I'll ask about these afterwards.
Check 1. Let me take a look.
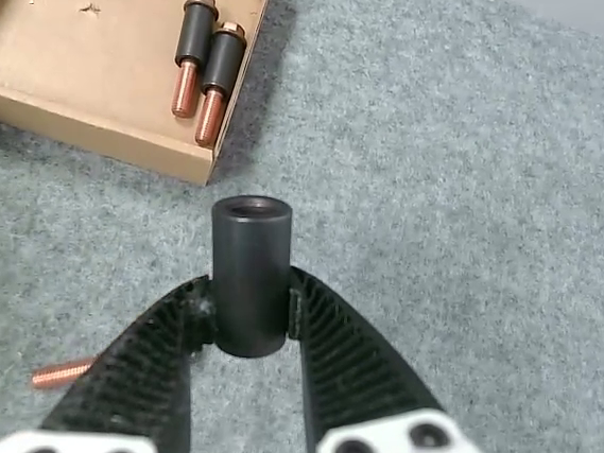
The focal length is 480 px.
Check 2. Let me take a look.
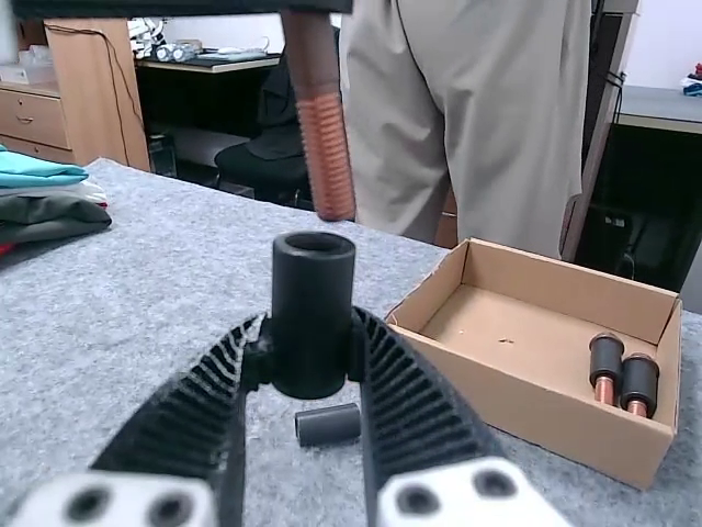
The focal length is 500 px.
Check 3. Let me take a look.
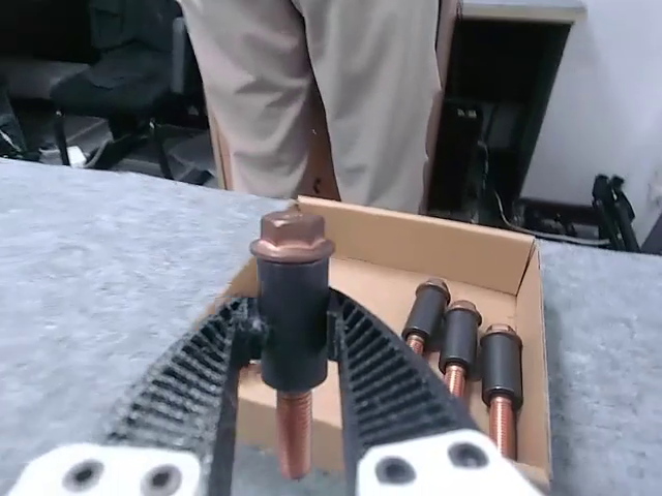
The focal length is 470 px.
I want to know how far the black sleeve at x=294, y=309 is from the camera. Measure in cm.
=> 12.3 cm
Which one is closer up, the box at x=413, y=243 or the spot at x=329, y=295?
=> The spot at x=329, y=295
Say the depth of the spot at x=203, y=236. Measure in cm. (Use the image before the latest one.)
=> 49.4 cm
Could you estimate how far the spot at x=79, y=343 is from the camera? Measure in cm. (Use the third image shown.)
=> 27.4 cm
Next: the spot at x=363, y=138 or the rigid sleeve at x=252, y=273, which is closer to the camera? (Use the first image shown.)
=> The rigid sleeve at x=252, y=273
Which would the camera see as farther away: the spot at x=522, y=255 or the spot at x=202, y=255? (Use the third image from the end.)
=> The spot at x=522, y=255
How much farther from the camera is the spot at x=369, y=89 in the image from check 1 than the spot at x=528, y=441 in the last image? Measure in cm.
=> 11.2 cm
